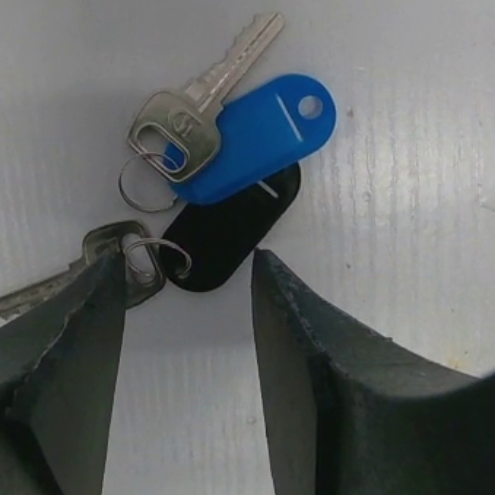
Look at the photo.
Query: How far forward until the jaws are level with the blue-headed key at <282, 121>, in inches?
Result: approx. 1.1 in
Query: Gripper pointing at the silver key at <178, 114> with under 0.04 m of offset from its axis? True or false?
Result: true
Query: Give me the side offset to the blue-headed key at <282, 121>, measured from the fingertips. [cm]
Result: 2.3 cm right
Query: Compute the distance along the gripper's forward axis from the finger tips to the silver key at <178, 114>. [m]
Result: approx. 0.031 m
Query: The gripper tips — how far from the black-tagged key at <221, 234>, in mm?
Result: approx. 13 mm
